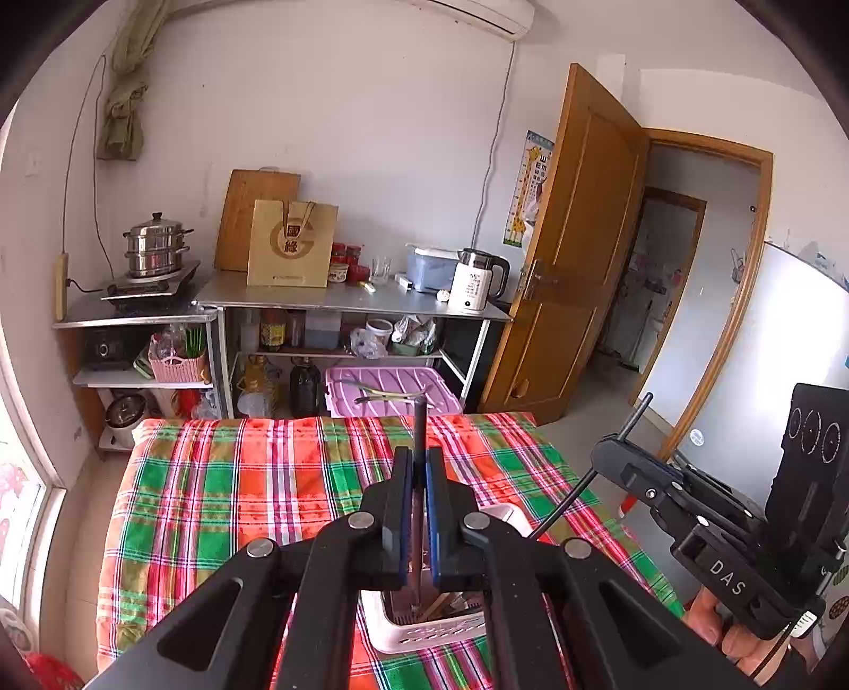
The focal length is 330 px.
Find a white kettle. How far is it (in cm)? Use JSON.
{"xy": [473, 276], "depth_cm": 119.1}
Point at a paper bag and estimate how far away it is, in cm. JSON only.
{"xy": [290, 233], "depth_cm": 103.0}
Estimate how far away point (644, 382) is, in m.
2.502
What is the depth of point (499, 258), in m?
1.199
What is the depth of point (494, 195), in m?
1.498
